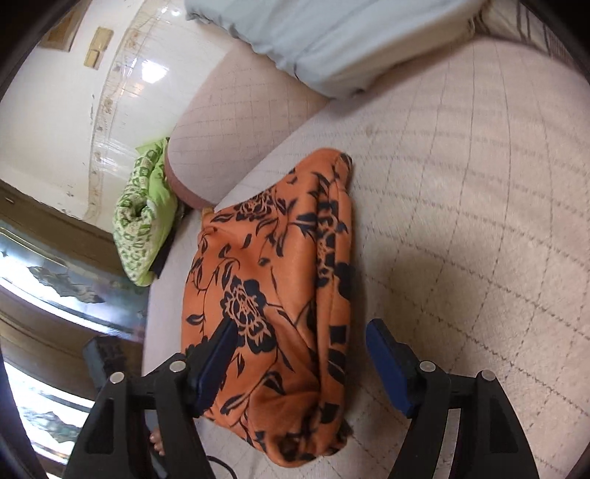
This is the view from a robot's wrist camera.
(1) which one is more distant pixel (420,352) or the green patterned cushion located at (146,214)
A. pixel (420,352)
B. the green patterned cushion located at (146,214)
Solution: B
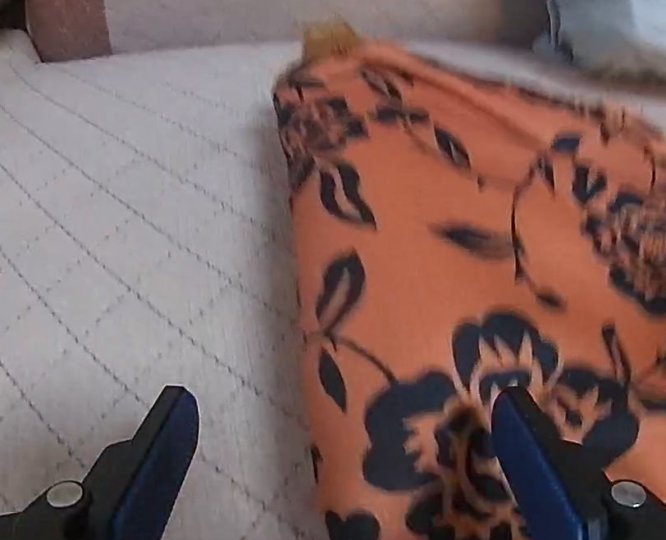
(2) which one is more distant pixel (141,106) or pixel (134,226)
A. pixel (141,106)
B. pixel (134,226)
Solution: A
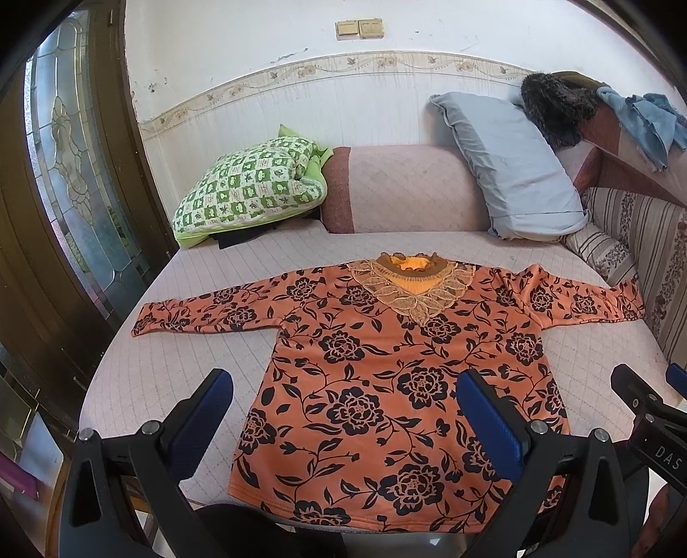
(3) which one is more distant the bed located at (215,275) or pixel (162,197)
A. the bed located at (215,275)
B. pixel (162,197)
Solution: B
